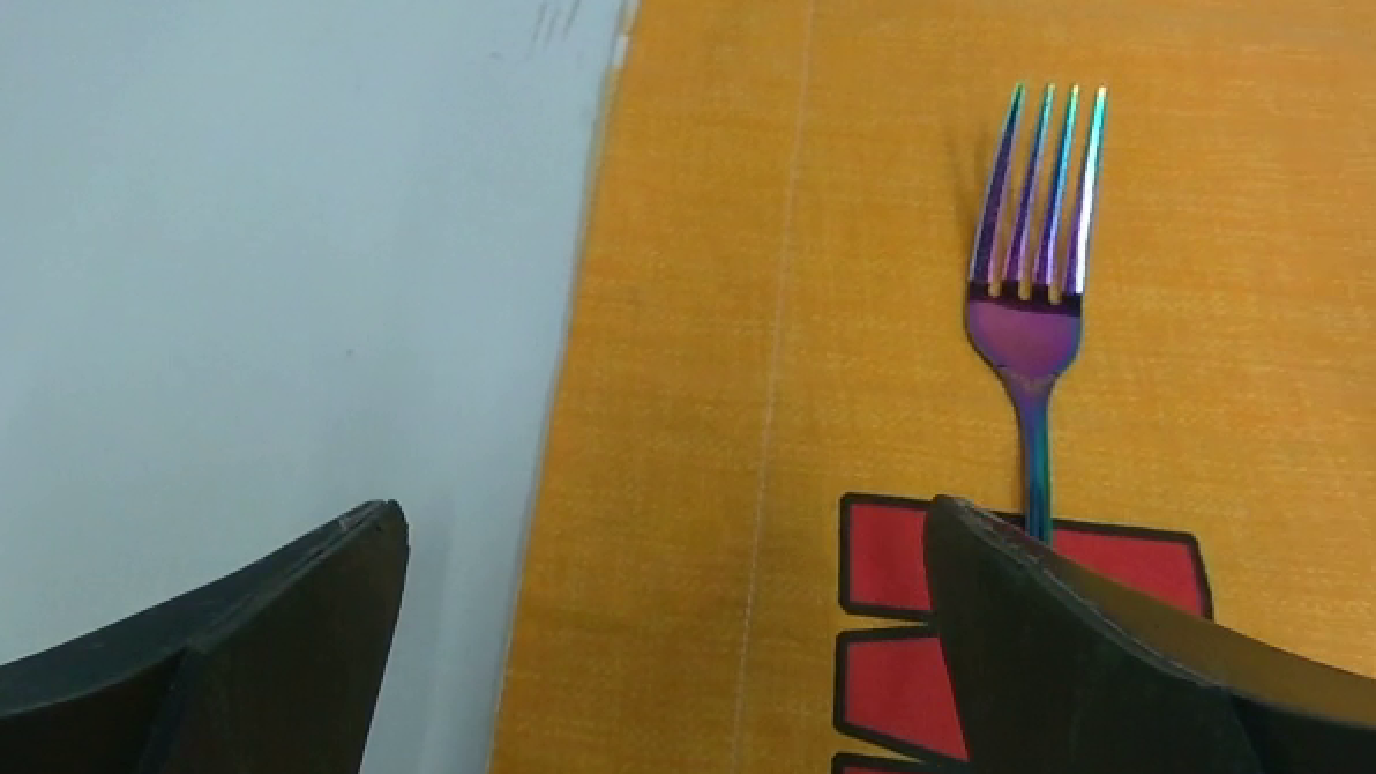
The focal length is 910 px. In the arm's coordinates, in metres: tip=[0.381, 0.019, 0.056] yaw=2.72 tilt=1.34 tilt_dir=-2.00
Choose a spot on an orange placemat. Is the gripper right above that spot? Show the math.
Orange placemat: at (843, 15)
Going straight down, the gripper lands at: (659, 587)
Error right in the picture ≈ 0.051 m
Error up in the picture ≈ 0.159 m
Picture right, in the arm's axes = (cos(yaw), sin(yaw)) = (cos(2.72), sin(2.72)) = (-0.912, 0.409)
Picture up, in the arm's axes = (-sin(yaw), cos(yaw)) = (-0.409, -0.912)
Move = error right × picture right + error up × picture up = 0.051 × (-0.912, 0.409) + 0.159 × (-0.409, -0.912) = (-0.112, -0.124) m
Target = tip + move = (0.381, 0.019) + (-0.112, -0.124) = (0.269, -0.105) m
Length of the move = √((-0.112)² + (-0.124)²) = 0.167 m
Lined up (within 0.02 m)? 0.167 ≥ 0.02, so no
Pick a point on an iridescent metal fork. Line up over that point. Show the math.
Iridescent metal fork: at (1023, 303)
Going straight down, the gripper lands at: (659, 587)
Error right in the picture ≈ 0.084 m
Error up in the picture ≈ 0.065 m
Picture right, in the arm's axes = (cos(yaw), sin(yaw)) = (cos(2.72), sin(2.72)) = (-0.912, 0.409)
Picture up, in the arm's axes = (-sin(yaw), cos(yaw)) = (-0.409, -0.912)
Move = error right × picture right + error up × picture up = 0.084 × (-0.912, 0.409) + 0.065 × (-0.409, -0.912) = (-0.103, -0.025) m
Target = tip + move = (0.381, 0.019) + (-0.103, -0.025) = (0.278, -0.006) m
Length of the move = √((-0.103)² + (-0.025)²) = 0.106 m
Lined up before moving (within 0.02 m)? 0.106 ≥ 0.02, so no
